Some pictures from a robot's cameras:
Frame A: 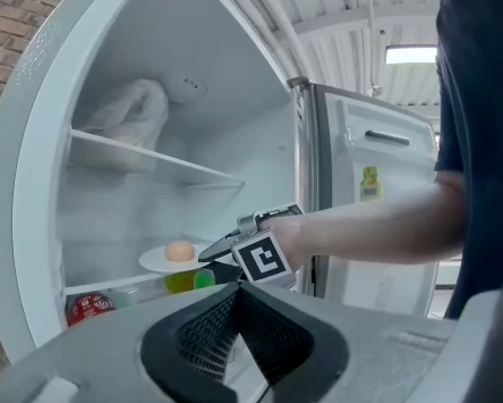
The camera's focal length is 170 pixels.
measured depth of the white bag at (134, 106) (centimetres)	28.5
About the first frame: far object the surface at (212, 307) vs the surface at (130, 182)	surface at (130, 182)
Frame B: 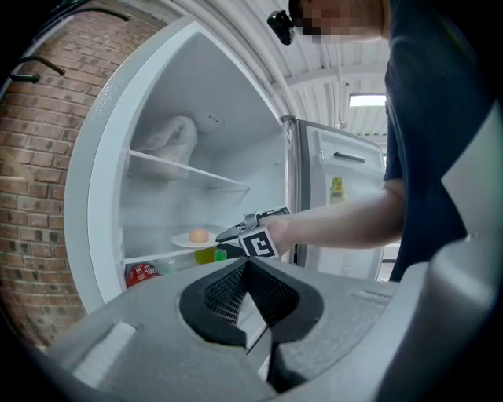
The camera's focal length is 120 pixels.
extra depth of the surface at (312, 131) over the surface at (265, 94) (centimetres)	10.3
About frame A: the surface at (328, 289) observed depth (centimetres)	36.1
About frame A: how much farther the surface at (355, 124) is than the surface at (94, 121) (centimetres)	11.5
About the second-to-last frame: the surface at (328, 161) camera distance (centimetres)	38.0
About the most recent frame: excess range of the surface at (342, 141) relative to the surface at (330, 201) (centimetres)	5.0
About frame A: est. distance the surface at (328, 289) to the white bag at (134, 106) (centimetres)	59.6
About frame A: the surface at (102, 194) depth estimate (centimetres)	38.2
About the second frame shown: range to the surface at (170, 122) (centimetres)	27.8
